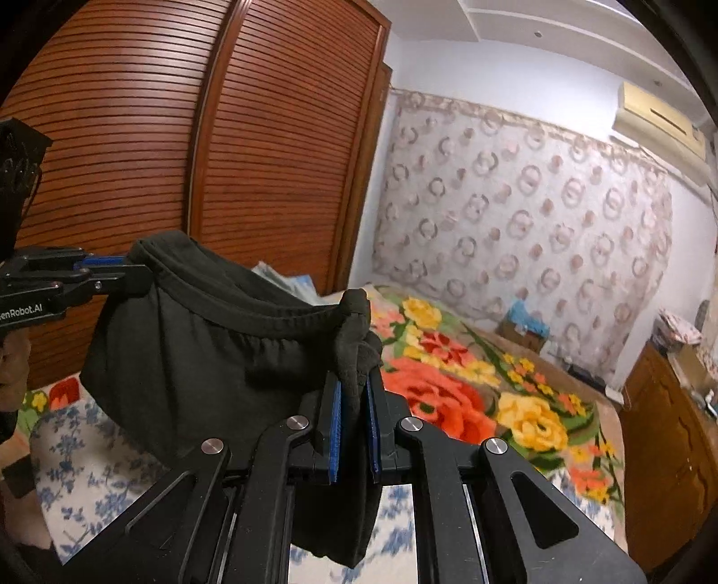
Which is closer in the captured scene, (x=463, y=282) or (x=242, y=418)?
(x=242, y=418)

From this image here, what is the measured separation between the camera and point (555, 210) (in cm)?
138.1

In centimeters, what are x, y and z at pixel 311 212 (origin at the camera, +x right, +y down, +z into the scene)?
(-16.0, -34.4, 107.0)

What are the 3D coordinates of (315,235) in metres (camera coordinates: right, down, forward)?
(-0.153, -0.263, 1.146)

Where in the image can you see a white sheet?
(90, 449)

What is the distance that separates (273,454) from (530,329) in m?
1.866

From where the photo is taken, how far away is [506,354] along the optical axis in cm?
108.6

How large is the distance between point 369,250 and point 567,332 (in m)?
1.702

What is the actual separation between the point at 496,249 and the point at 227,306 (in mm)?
1915

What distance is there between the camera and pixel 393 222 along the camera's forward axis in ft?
6.946

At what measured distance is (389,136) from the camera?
193.5 centimetres

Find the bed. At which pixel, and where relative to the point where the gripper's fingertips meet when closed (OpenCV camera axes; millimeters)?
[449, 395], offset (309, 273, 668)

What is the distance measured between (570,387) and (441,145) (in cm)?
175.6

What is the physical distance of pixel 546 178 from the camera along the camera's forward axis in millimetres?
1359

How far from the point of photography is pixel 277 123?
0.759m

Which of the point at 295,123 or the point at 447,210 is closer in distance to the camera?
the point at 295,123

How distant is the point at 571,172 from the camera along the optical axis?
4.050 feet

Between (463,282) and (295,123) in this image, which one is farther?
(463,282)

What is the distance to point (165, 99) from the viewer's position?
1.547ft
